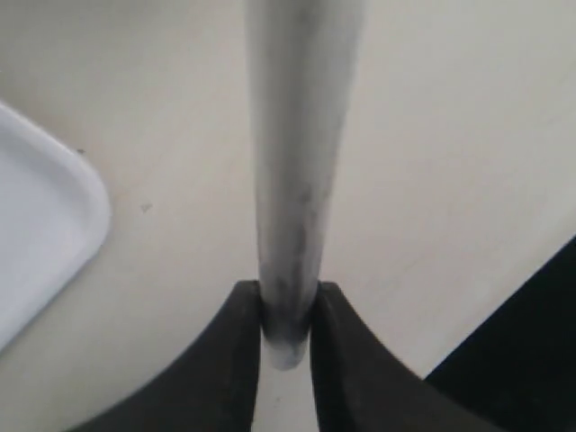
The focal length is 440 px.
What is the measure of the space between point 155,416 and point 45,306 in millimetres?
165

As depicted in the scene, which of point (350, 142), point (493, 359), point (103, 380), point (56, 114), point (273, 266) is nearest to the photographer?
point (273, 266)

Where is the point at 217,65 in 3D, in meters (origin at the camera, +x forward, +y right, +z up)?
(0.158, -0.024, 0.046)

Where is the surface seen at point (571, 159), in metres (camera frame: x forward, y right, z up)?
(0.200, 0.128, 0.016)

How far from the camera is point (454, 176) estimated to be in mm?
196

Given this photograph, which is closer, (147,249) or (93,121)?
(93,121)

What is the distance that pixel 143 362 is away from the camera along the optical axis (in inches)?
8.74

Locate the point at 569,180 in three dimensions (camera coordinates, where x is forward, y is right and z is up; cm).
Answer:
(20.5, 13.0, 0.7)

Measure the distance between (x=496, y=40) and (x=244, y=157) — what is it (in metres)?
0.105

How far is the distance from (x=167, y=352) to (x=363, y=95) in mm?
154

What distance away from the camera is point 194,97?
0.162 m

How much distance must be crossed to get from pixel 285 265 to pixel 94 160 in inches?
4.02

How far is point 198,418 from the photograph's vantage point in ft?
0.197

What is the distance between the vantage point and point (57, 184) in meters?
0.169

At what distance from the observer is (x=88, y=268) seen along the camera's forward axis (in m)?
0.193

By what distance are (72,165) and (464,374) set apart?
236 millimetres

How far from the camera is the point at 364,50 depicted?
162mm

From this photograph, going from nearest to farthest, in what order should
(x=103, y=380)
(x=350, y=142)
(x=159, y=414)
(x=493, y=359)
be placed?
1. (x=159, y=414)
2. (x=350, y=142)
3. (x=103, y=380)
4. (x=493, y=359)

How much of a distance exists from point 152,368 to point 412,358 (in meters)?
0.139

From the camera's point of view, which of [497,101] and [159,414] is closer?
[159,414]

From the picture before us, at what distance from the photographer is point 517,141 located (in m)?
0.192

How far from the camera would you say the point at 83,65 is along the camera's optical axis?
0.497 feet

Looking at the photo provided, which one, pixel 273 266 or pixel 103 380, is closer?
pixel 273 266
